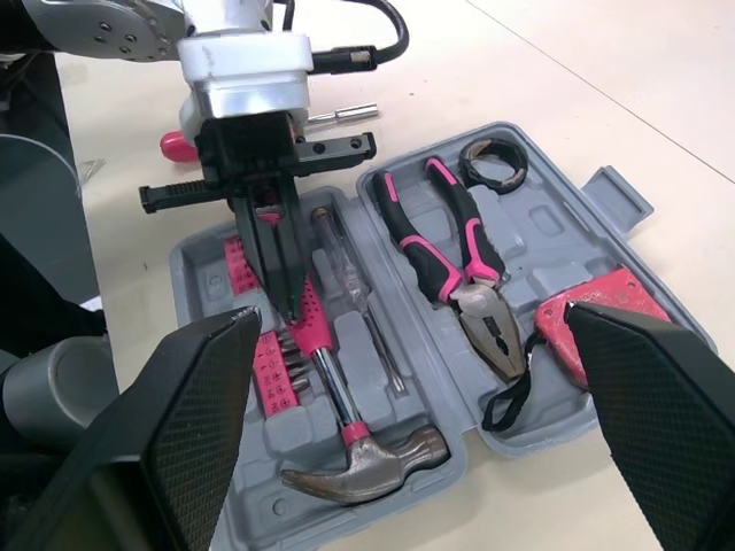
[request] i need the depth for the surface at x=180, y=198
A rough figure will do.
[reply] 23 centimetres
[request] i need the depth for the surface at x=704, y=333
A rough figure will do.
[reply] 21 centimetres
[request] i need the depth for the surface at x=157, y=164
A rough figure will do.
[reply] 37 centimetres
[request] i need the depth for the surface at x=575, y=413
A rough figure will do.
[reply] 21 centimetres
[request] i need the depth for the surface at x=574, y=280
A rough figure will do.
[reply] 25 centimetres
